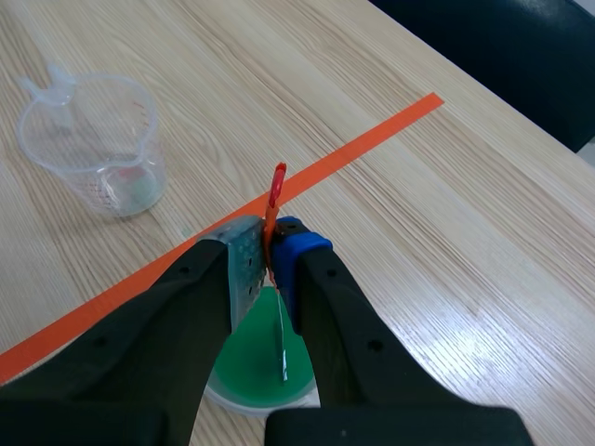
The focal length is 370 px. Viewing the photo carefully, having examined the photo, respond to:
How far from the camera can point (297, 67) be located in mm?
421

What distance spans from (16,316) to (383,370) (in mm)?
318

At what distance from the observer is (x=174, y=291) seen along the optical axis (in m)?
0.080

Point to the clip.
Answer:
[272,200]

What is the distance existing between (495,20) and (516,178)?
8.05 inches

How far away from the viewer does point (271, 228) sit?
0.126 m

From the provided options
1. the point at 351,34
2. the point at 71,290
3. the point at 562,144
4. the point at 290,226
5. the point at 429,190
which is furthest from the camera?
the point at 351,34

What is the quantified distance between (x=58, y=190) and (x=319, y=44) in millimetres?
328

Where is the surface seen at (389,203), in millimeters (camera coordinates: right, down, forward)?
(81, -16, 342)

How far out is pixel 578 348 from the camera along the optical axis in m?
0.291

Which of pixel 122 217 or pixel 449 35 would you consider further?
pixel 449 35

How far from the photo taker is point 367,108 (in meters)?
0.397

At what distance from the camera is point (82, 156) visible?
33.1 cm

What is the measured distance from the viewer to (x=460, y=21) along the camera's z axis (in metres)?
0.449

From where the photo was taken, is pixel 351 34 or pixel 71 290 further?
pixel 351 34

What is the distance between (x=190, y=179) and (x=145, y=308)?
28.4cm

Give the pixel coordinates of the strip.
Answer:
(284, 366)

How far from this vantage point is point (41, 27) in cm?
42.5

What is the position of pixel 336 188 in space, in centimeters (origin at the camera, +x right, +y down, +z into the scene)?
(3.1, -3.1, 34.6)
